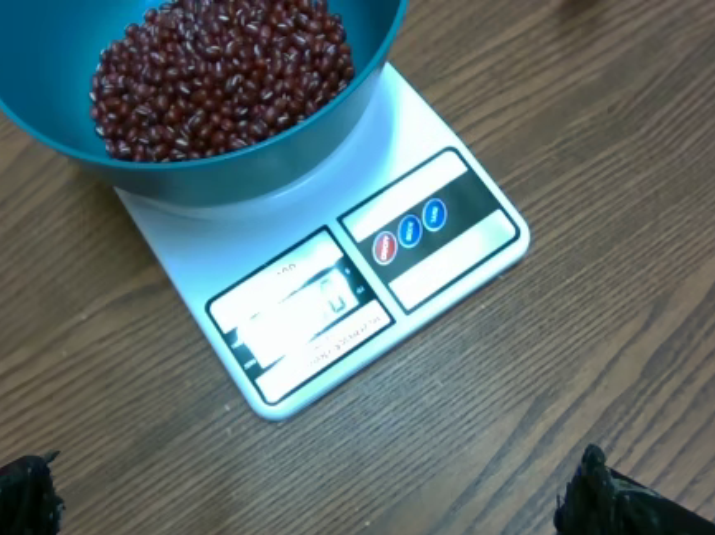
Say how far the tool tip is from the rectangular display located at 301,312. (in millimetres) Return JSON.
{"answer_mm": 151}
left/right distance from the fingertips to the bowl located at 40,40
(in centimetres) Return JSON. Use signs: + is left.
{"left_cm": 12.1}
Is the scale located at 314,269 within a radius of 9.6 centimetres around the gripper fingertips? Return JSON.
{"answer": false}
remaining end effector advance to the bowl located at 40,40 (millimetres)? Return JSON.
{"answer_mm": 186}
